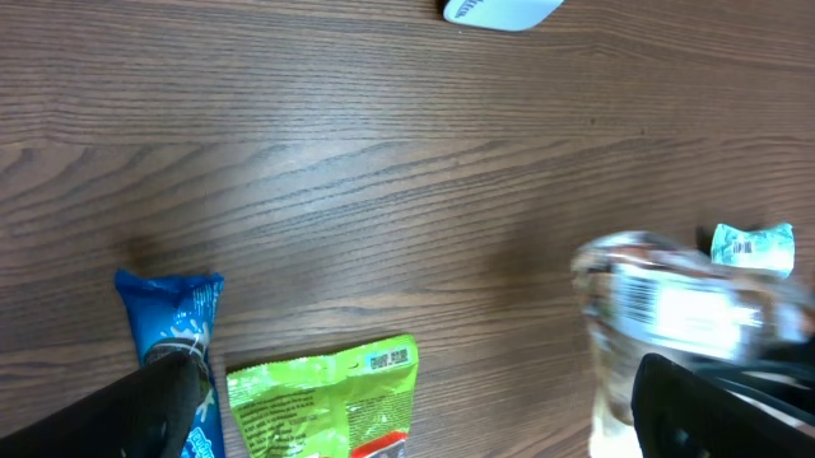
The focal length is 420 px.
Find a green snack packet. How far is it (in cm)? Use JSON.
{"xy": [321, 406], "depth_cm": 30.2}
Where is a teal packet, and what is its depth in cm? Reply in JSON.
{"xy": [759, 248], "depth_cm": 45.4}
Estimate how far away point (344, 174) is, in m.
0.315
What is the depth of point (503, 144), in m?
0.364
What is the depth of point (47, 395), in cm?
25.5
